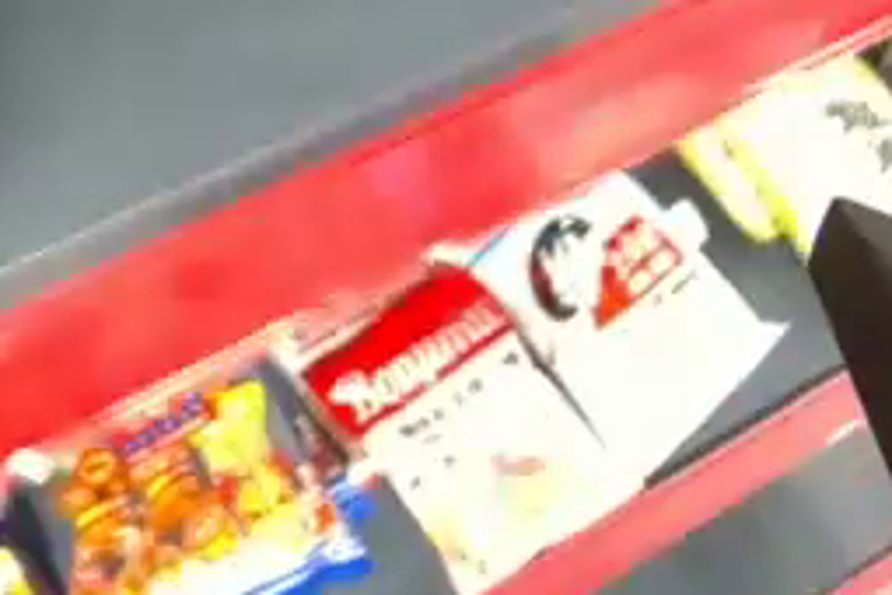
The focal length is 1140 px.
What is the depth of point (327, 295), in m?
0.293
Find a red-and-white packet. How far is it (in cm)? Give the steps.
Pixel: (439, 393)
Edge pixels: (394, 482), (543, 372)
Size in pixels = sqrt((543 - 394)**2 + (482 - 372)**2) = 185 px
Actual size ~ 11.1 cm
Distance from the camera = focal length * actual size / size in pixels = 1140 * 11.1 / 185 = 68.4 cm
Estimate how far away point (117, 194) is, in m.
0.282
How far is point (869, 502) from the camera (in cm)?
108.6
